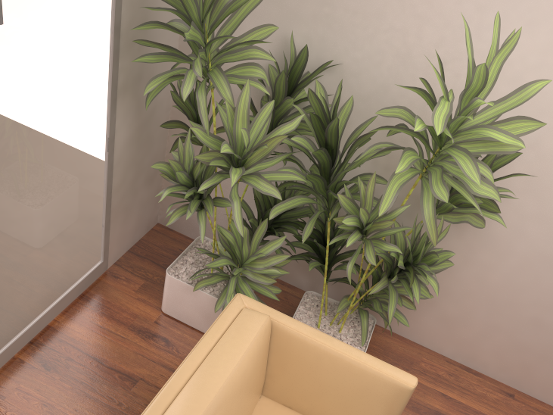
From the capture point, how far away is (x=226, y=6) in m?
2.81

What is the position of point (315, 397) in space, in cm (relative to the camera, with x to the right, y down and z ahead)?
(17, 84, 291)

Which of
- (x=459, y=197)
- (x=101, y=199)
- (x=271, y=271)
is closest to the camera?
(x=459, y=197)

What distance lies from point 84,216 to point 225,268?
857mm

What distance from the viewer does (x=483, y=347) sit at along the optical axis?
3881mm

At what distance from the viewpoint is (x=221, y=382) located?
247 centimetres

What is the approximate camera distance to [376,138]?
3.54 meters

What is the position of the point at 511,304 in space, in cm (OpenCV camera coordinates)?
(128, 53, 367)

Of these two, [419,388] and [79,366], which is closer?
[79,366]

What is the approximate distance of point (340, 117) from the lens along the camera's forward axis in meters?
3.15

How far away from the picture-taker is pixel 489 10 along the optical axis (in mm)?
3034

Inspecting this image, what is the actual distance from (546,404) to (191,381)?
7.89 ft

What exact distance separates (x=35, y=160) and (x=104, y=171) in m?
0.63

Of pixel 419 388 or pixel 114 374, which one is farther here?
pixel 419 388

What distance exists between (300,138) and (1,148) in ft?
4.17

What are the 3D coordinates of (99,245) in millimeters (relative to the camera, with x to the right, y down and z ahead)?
(-1017, 218, 3782)

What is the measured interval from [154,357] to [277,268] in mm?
862

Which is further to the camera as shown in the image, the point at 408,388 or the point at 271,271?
the point at 271,271

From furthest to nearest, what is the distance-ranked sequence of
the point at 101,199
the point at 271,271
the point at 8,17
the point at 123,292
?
the point at 123,292 → the point at 101,199 → the point at 271,271 → the point at 8,17

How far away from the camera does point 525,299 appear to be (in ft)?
11.9

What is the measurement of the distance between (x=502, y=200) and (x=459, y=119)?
1.14m

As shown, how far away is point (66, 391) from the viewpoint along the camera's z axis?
10.7 ft

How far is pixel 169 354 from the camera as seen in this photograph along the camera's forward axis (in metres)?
3.59
